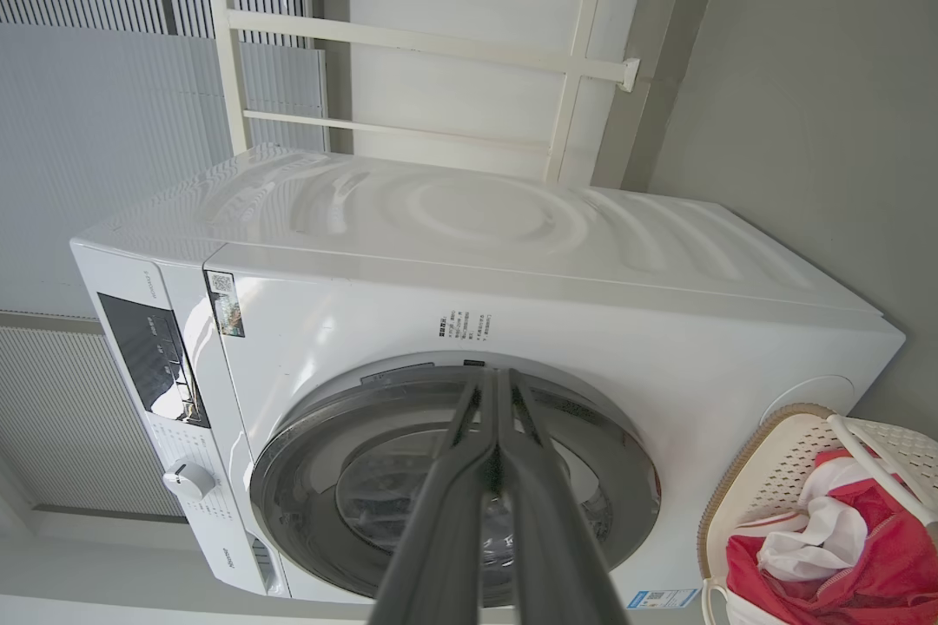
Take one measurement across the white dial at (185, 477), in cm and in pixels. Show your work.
True size ≈ 5.7 cm
Edge pixels: (172, 464), (203, 495)
Size in pixels = √((203 − 172)² + (495 − 464)²) = 44 px
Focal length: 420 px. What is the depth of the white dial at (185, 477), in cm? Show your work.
Distance = focal length × true size ÷ size in pixels = 420 × 5.7 ÷ 44 = 54.4 cm
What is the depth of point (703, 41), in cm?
86.2
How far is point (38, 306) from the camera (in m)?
1.427
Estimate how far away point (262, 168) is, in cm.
62.6
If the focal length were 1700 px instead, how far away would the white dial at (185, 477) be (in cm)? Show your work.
Distance = focal length × true size ÷ size in pixels = 1700 × 5.7 ÷ 44 = 220.2 cm
